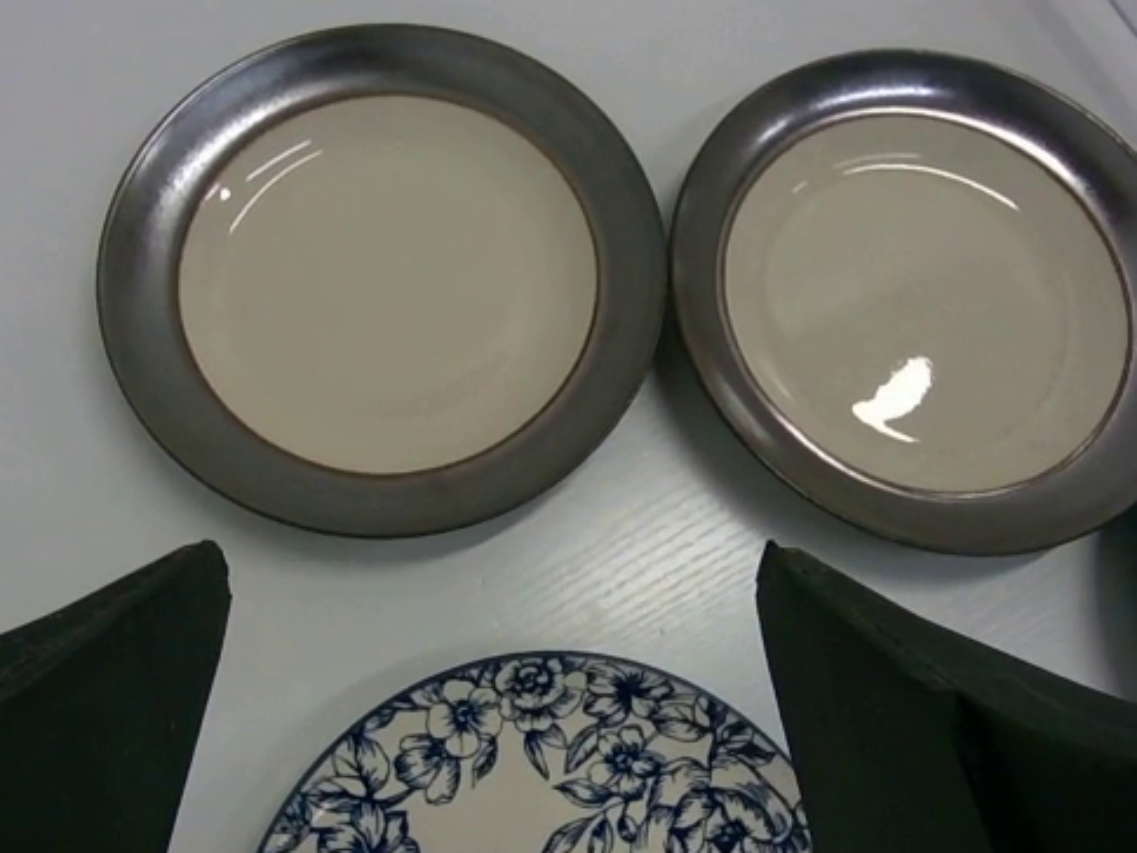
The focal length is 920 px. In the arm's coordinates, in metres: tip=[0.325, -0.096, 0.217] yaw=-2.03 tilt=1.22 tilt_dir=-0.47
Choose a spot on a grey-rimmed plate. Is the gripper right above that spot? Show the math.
Grey-rimmed plate: pixel (337, 64)
Spot straight below the gripper: (497, 686)
Error right in the image ≈ -0.069 m
Error up in the image ≈ 0.257 m
Image right, in the arm's axes = (cos(yaw), sin(yaw)) = (cos(-2.03), sin(-2.03)) = (-0.443, -0.896)
Image up, in the arm's axes = (-sin(yaw), cos(yaw)) = (0.896, -0.443)
Move = error right × image right + error up × image up = -0.069 × (-0.443, -0.896) + 0.257 × (0.896, -0.443) = (0.261, -0.052) m
New position = tip + move = (0.325, -0.096) + (0.261, -0.052) = (0.586, -0.148) m
Distance to move = √(0.261² + (-0.052)²) = 0.266 m
Lined up (within 0.02 m)? 0.266 ≥ 0.02, so no
